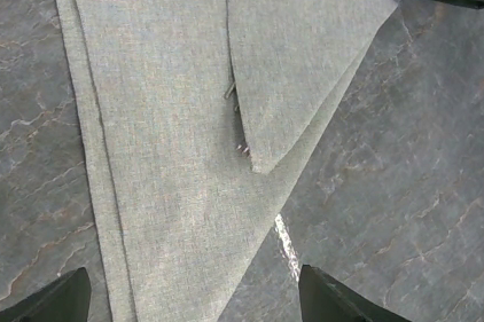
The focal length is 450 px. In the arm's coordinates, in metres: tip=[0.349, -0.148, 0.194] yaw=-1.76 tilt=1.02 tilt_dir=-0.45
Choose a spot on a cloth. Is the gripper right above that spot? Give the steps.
Cloth: at (166, 25)
Spot straight below the gripper: (94, 269)
Offset right in the picture: about 0.051 m
Offset up in the picture: about 0.187 m
Picture right, in the arm's axes = (cos(yaw), sin(yaw)) = (cos(-1.76), sin(-1.76)) = (-0.188, -0.982)
Picture up, in the arm's axes = (-sin(yaw), cos(yaw)) = (0.982, -0.188)
Move = offset right * picture right + offset up * picture up = 0.051 * (-0.188, -0.982) + 0.187 * (0.982, -0.188) = (0.174, -0.085) m
New position = tip + move = (0.349, -0.148) + (0.174, -0.085) = (0.523, -0.233) m
Length of the move = sqrt(0.174^2 + (-0.085)^2) = 0.194 m
Lined up (within 0.02 m)? 0.194 >= 0.02, so no
